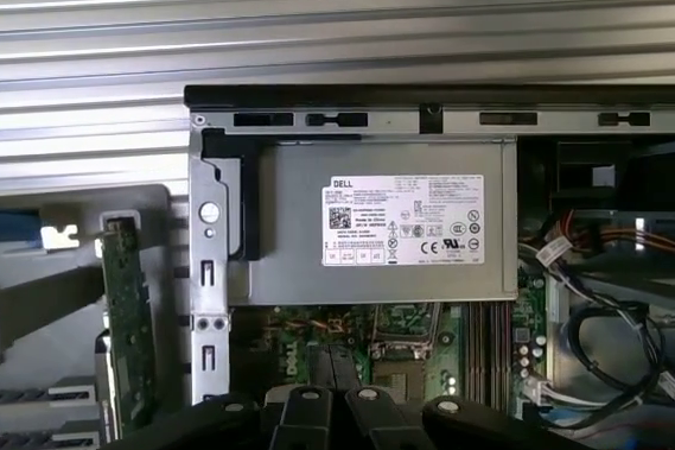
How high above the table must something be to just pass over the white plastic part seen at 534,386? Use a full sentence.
The top of the white plastic part seen at 534,386 is 2.3 cm above the table.
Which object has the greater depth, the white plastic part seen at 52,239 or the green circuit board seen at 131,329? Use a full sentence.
Of the pair the white plastic part seen at 52,239 and the green circuit board seen at 131,329, the one farther out is the green circuit board.
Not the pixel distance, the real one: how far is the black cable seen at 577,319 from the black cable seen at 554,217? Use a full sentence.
The 3D distance between the black cable seen at 577,319 and the black cable seen at 554,217 comes to 10.3 cm.
